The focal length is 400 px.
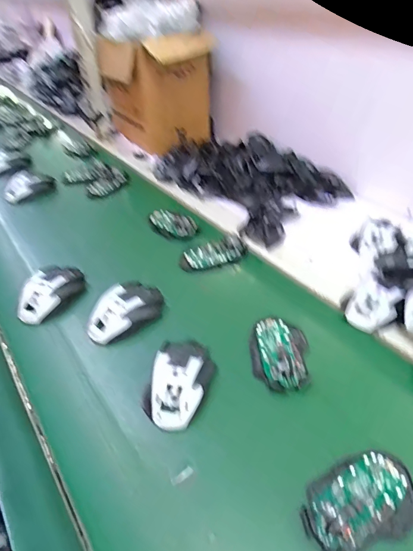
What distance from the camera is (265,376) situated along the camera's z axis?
0.479 m

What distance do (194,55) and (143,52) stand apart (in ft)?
0.388

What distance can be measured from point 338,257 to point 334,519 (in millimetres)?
422

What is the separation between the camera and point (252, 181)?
2.749 ft

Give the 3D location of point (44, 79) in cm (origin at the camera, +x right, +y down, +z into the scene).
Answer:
(-68.2, -82.8, 167.3)

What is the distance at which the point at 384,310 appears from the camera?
0.525 metres

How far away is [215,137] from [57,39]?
1249 millimetres

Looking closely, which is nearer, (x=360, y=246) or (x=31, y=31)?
(x=360, y=246)

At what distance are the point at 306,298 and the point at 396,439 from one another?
0.807 ft

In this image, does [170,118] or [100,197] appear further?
[170,118]

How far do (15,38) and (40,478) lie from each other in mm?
2707

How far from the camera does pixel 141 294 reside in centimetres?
56.3

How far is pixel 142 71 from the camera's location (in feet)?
3.004

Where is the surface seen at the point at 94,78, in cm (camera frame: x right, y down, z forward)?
(-30.2, -53.3, 107.3)

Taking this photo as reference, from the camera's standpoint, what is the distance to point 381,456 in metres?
0.391

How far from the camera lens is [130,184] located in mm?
915

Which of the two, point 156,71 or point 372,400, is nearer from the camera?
point 372,400

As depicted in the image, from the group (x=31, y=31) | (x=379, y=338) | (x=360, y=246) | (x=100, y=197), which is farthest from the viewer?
(x=31, y=31)

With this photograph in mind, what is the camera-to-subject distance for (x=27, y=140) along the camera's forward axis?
3.895 ft

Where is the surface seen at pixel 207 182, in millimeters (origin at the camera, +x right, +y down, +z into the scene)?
(3, -205, 876)

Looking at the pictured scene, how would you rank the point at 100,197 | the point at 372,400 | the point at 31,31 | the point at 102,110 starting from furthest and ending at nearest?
1. the point at 31,31
2. the point at 102,110
3. the point at 100,197
4. the point at 372,400

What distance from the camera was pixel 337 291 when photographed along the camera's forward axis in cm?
60.8

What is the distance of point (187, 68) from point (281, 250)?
55.4cm
